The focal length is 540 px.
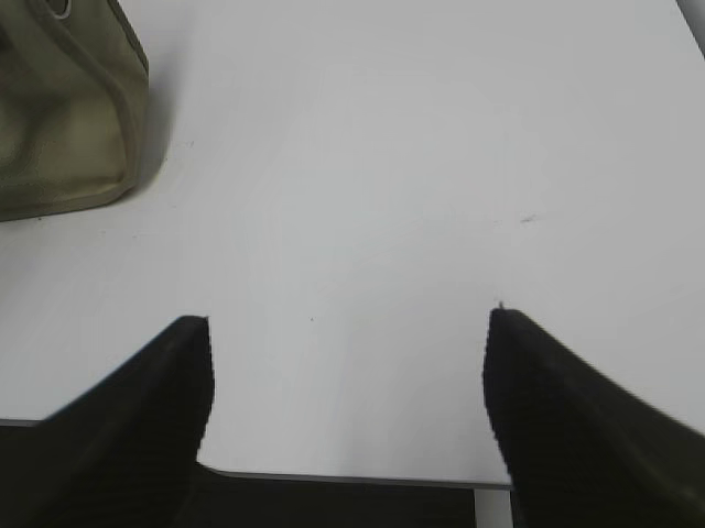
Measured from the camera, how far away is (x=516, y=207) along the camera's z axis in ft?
1.318

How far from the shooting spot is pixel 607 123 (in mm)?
440

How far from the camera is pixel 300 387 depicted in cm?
33.9

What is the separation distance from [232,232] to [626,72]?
1.183ft

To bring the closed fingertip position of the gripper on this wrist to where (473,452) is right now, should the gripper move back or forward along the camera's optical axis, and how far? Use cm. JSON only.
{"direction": "forward", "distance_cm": 19.0}

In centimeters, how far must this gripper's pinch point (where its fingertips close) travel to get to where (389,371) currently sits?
22.7

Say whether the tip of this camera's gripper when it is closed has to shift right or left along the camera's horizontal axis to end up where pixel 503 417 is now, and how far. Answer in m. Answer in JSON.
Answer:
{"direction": "right", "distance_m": 0.031}

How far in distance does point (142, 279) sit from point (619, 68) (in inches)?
16.94

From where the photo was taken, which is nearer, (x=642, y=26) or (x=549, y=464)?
(x=549, y=464)

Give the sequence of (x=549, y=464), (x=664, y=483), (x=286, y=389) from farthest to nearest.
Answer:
1. (x=286, y=389)
2. (x=549, y=464)
3. (x=664, y=483)

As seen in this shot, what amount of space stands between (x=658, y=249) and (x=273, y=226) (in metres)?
0.272

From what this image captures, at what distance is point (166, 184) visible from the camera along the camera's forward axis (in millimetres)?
441

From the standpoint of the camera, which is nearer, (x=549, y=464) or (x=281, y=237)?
(x=549, y=464)

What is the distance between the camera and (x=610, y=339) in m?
0.341

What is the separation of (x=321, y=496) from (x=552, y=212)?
9.80 inches

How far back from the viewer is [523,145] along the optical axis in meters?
0.434

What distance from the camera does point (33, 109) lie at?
1.283ft

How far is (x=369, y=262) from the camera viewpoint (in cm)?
38.5

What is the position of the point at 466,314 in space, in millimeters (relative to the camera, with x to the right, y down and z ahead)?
(74, 46, 358)

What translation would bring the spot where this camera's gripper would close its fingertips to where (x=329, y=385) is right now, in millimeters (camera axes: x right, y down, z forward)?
(-15, 63, 218)

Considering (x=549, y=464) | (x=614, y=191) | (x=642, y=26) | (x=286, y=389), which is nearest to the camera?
(x=549, y=464)

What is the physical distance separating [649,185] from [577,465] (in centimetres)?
38.0

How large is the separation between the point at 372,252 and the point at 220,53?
27.7 centimetres

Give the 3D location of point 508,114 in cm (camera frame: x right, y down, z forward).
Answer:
(12.8, -10.8, 45.4)

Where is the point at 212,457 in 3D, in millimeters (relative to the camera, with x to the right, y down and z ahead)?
(-84, 126, 321)

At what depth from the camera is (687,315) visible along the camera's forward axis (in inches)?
13.59

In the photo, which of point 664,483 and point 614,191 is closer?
point 664,483
